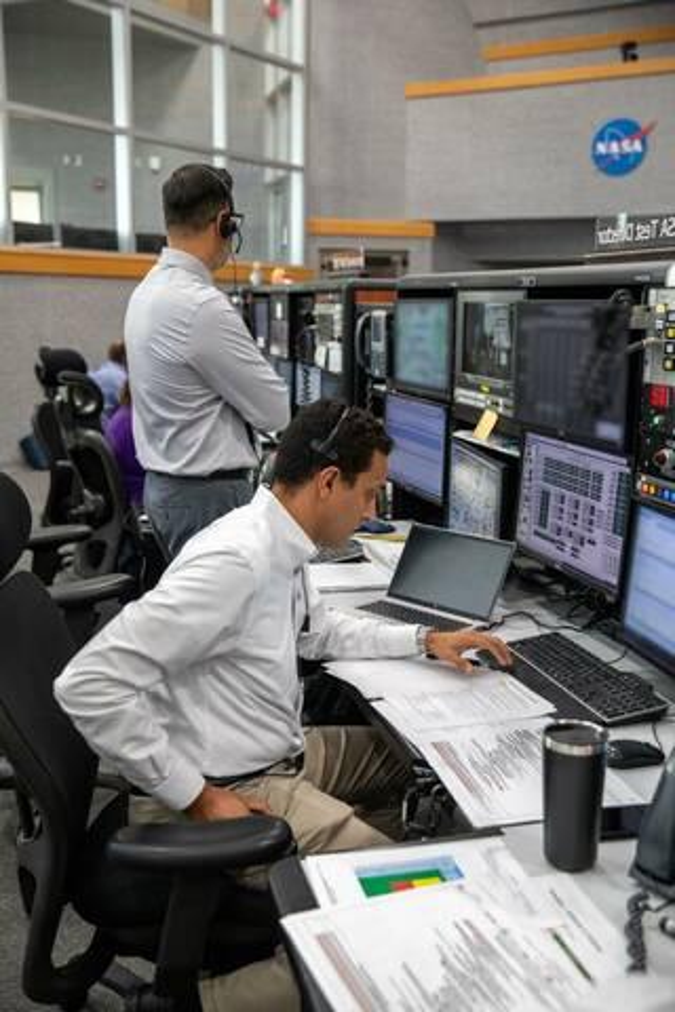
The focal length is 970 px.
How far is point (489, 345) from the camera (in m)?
2.213
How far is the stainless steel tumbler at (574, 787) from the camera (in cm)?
109.2
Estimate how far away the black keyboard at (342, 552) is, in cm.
248.6
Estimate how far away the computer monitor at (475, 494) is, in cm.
230.7
